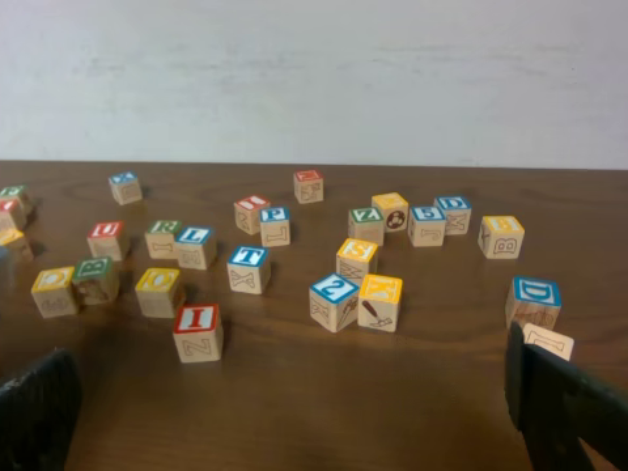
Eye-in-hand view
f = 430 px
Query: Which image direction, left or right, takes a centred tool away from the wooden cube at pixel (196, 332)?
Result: right
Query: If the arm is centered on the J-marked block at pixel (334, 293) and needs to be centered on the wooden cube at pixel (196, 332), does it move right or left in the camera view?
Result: left
